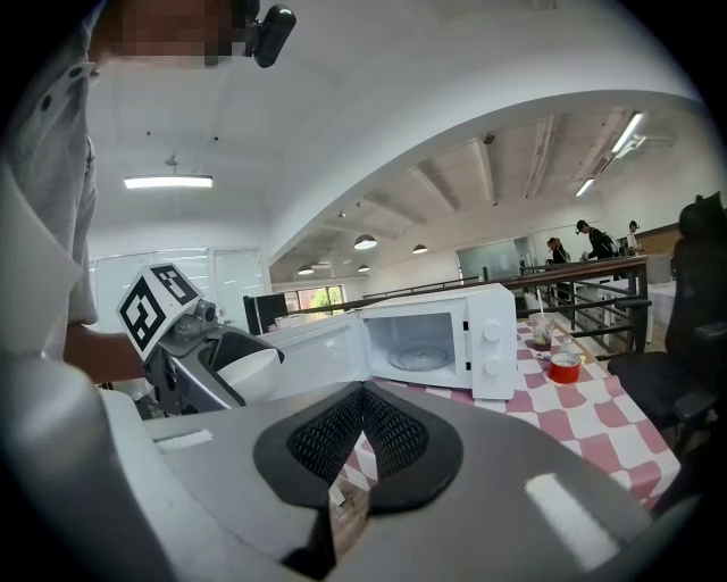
Estimate how far from the lens the microwave at (439,339) is. Answer: Approximately 0.6 meters.
Quick one: depth of the point at (492,156)? Answer: Approximately 2.5 meters.
How far is the microwave at (439,339) located from the point at (285,316)? Answer: Approximately 1.6 meters.
From this vantage point, how far off is the point at (287,319)? Answer: Approximately 1.6 meters.
distance camera the point at (309,291) Answer: Approximately 5.2 meters.
